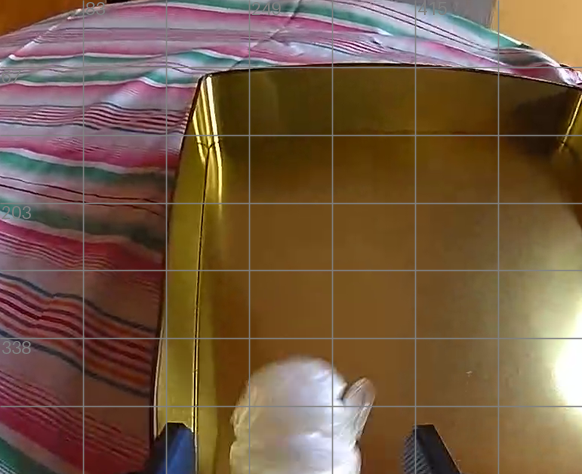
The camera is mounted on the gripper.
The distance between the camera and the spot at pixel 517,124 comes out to 31 cm.
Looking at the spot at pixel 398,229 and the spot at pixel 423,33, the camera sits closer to the spot at pixel 398,229.
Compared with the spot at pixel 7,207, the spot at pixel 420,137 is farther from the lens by 4 cm.
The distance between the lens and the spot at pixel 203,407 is 17 cm.
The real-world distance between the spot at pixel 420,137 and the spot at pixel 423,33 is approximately 22 cm.
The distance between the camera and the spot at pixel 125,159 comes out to 30 cm.
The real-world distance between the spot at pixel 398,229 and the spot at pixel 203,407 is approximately 14 cm.
